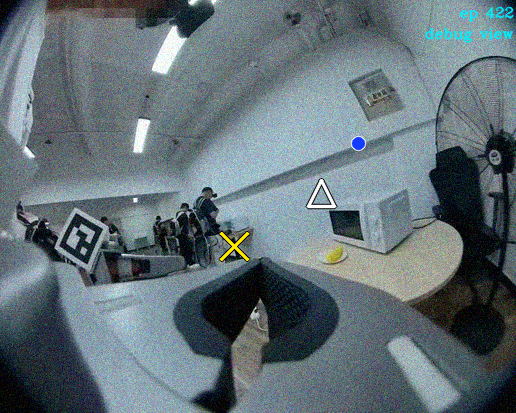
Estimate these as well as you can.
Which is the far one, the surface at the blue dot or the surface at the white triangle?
surface at the white triangle
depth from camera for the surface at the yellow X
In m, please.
2.55
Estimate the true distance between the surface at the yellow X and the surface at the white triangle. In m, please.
1.80
